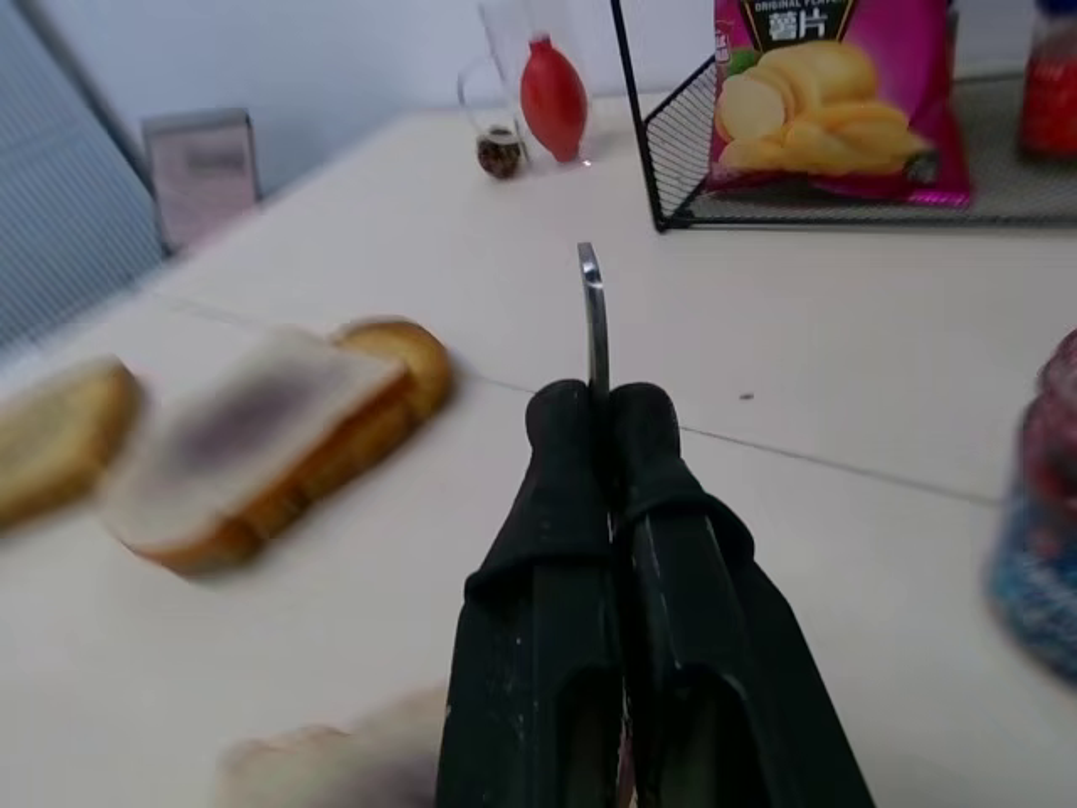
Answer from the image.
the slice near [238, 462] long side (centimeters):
16.6
